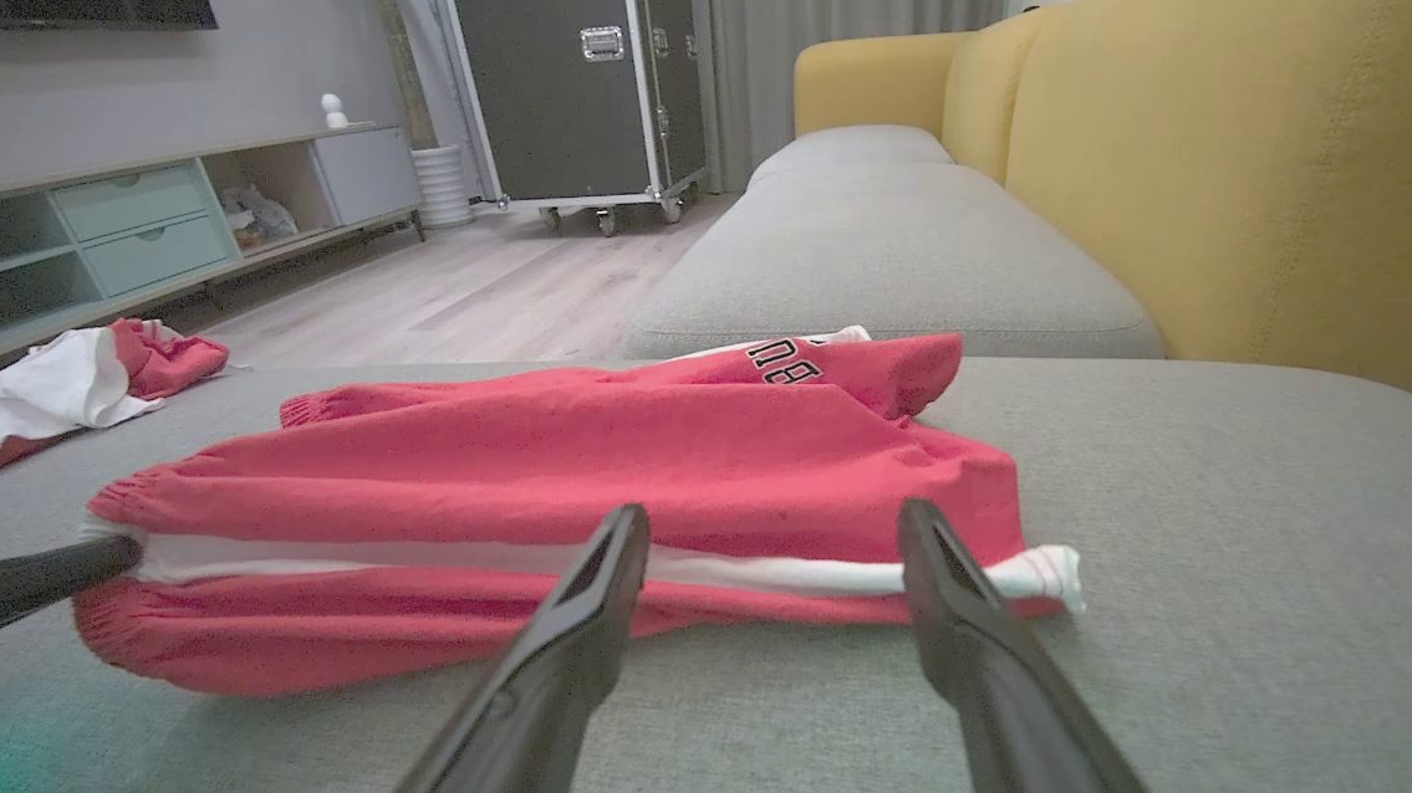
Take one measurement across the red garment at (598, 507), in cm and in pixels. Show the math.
Actual size ≈ 29.2 cm
Edges: (143, 554), (1016, 465)
Apparent size = √((1016 - 143)² + (554 - 465)²) = 878 px
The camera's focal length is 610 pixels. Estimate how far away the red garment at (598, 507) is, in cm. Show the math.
Depth = focal length · actual size / apparent size = 610 · 29.2 / 878 = 20.3 cm
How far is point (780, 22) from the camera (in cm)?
307.9
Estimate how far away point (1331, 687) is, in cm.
18.3
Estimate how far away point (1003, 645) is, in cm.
7.2
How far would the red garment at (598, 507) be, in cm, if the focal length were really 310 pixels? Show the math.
Depth = focal length · actual size / apparent size = 310 · 29.2 / 878 = 10.3 cm
